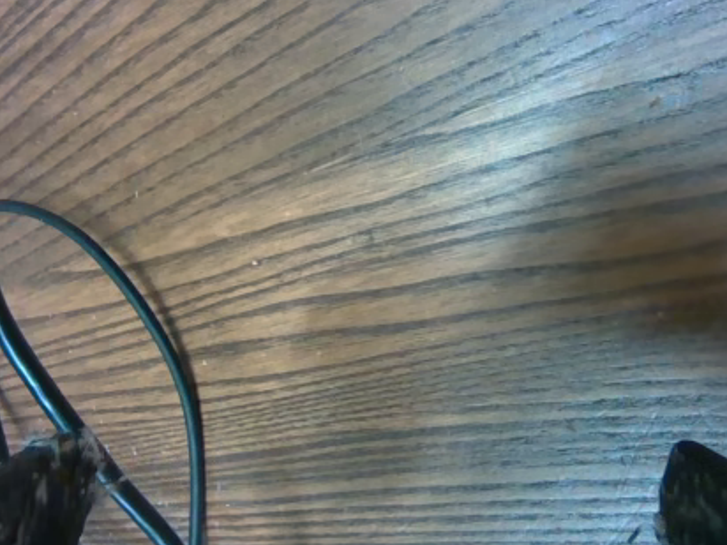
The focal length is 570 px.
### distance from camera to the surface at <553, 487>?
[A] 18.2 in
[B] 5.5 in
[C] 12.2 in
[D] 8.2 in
[B] 5.5 in

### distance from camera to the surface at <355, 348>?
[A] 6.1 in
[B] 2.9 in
[A] 6.1 in

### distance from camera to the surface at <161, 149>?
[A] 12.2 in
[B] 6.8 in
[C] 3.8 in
[B] 6.8 in

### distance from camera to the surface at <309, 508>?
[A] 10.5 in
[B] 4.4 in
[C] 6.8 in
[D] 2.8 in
[C] 6.8 in

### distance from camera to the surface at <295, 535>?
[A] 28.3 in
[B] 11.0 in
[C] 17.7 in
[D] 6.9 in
[D] 6.9 in

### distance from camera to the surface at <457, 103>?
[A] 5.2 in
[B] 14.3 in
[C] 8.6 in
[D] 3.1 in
[A] 5.2 in

